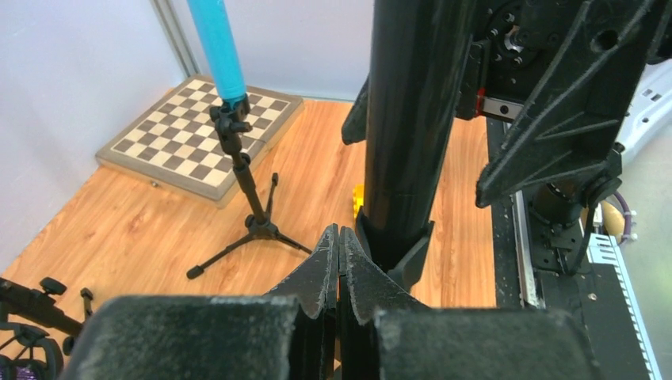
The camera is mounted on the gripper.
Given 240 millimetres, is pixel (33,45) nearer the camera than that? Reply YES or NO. NO.
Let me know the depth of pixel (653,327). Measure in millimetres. ~408 millimetres.
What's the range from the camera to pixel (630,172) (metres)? ~0.560 metres.
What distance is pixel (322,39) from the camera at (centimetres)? ~71.2 centimetres.
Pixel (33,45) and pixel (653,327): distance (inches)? ~36.4 inches.
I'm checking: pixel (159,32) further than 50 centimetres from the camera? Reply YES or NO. YES.
